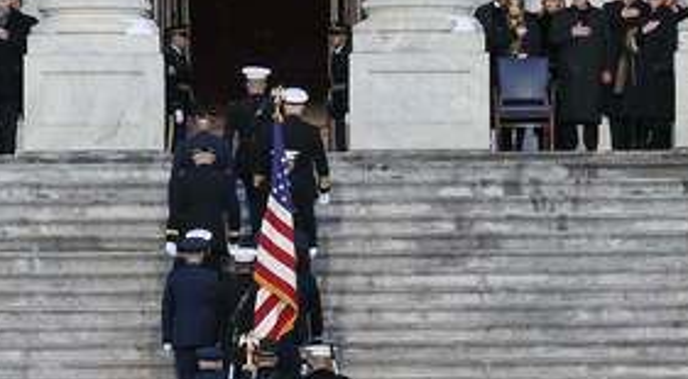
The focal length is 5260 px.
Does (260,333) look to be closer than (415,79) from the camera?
Yes

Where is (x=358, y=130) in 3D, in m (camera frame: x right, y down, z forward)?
(0.15, -0.61, 55.01)

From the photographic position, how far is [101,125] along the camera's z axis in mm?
54426

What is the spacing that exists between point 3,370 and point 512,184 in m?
6.17

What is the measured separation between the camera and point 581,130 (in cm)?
5947

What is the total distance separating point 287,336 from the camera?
45.6 m

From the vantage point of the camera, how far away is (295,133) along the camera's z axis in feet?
162

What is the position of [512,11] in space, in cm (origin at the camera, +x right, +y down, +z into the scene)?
(180, -190, 5599)

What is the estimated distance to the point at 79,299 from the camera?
49.1 meters

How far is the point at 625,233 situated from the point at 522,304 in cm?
183

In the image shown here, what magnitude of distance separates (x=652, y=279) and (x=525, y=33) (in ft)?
22.1

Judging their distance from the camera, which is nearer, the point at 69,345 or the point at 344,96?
the point at 69,345

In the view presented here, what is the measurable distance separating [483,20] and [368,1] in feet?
4.23

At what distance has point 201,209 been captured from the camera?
4868cm

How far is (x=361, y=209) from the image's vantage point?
50.9 m

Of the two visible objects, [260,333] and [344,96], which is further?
[344,96]

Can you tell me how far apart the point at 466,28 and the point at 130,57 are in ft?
11.7

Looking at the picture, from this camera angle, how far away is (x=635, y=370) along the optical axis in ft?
158

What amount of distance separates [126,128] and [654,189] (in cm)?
610

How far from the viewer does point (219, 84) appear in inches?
2578

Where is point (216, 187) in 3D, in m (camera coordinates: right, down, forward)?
(-1.18, -0.02, 48.87)
